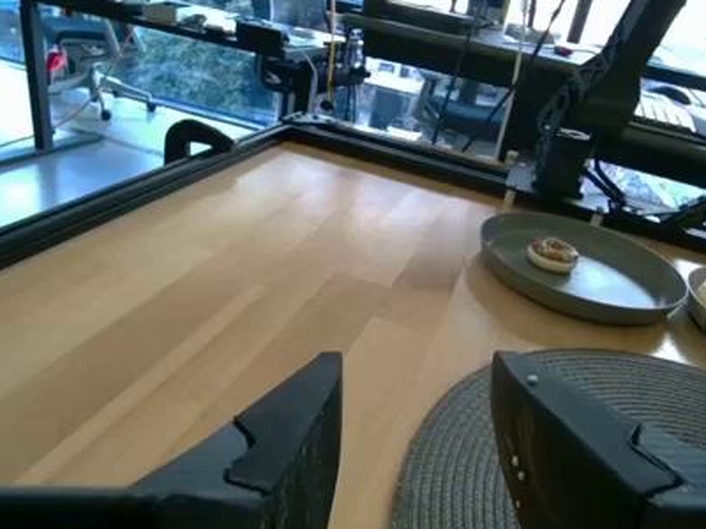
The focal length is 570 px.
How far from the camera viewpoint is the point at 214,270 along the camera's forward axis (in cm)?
44.8

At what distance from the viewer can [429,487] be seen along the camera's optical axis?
0.28m

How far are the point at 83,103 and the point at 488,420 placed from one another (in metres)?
4.18

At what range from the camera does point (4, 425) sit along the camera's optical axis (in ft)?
0.92

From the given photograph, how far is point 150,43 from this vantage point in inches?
145.29

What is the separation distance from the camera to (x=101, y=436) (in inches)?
11.15

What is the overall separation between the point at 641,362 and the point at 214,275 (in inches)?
13.03

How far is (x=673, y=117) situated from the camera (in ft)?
3.52

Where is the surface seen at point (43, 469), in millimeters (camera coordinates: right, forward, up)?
(-141, 260, -94)

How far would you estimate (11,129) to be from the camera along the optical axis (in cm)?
346.5

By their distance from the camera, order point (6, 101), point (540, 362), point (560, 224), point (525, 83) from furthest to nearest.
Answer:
point (6, 101), point (525, 83), point (560, 224), point (540, 362)

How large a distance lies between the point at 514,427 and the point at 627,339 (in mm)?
415

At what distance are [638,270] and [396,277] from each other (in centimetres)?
27.0

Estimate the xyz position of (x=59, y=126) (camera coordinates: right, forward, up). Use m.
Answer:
(-1.857, 3.672, 0.874)

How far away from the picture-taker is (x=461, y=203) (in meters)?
0.69

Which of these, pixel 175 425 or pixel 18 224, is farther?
pixel 18 224

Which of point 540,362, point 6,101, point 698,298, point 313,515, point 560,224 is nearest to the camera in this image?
point 313,515

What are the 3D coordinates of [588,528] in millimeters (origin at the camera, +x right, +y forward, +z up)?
(29, 69, -33)

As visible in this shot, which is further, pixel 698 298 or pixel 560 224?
pixel 560 224

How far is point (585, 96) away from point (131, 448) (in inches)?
23.01

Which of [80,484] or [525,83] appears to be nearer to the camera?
[80,484]

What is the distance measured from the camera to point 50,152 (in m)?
3.35

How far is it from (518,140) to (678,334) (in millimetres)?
697
